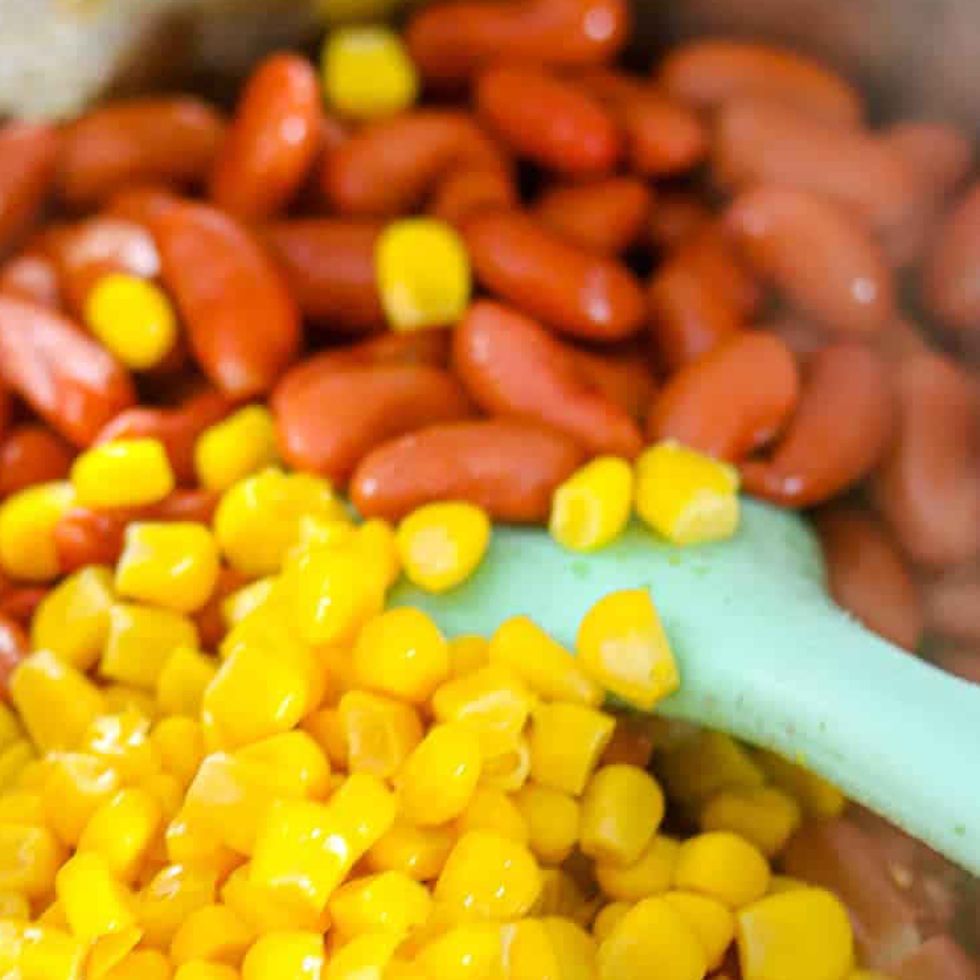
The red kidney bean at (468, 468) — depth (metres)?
The red kidney bean at (468, 468) sits about 0.256 metres away.
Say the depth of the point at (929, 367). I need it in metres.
It's 0.265 metres away.
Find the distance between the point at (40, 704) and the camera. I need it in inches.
I'd say 10.0 inches.
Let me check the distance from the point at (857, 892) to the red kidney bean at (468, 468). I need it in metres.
My estimate is 0.045 metres.
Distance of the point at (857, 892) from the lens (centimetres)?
24.6 centimetres.
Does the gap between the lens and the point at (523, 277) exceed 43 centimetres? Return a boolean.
False
